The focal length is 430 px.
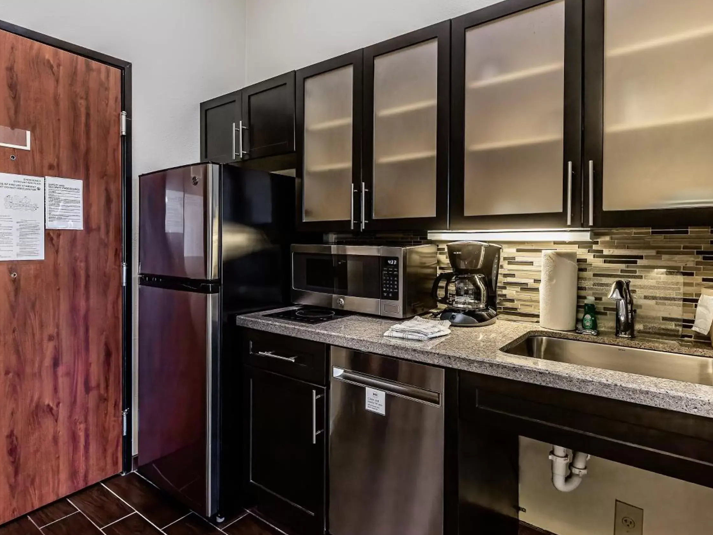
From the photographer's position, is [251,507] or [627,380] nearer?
[627,380]

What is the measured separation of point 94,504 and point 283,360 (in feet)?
4.04

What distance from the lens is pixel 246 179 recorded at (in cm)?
198

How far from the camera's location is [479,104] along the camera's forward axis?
1.66 metres

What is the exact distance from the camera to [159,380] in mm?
2087

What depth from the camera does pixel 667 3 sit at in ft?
4.37

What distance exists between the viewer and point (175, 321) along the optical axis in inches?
78.3

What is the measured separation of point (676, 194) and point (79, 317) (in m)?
2.50

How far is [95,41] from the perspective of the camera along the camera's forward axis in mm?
2131

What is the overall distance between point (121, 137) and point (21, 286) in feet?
2.96

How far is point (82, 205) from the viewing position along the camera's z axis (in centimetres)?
205

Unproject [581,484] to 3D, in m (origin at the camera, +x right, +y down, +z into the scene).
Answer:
(0.90, 0.87, 1.76)

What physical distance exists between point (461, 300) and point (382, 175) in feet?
2.15

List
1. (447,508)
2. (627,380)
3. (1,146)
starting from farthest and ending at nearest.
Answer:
(1,146) → (447,508) → (627,380)

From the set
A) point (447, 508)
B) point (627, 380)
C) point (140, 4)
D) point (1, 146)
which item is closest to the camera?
point (627, 380)

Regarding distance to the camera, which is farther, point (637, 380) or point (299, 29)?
point (299, 29)

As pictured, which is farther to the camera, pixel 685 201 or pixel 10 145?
pixel 10 145

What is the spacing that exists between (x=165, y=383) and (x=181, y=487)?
0.49 metres

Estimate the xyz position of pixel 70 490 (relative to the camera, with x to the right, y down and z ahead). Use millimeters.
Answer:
(-1425, 1109, 2042)

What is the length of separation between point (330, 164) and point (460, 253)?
765 millimetres

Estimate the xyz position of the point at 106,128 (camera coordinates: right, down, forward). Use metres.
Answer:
(-1.30, -0.73, 2.15)

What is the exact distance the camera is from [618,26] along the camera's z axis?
140 centimetres

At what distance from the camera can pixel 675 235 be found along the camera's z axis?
1.61m
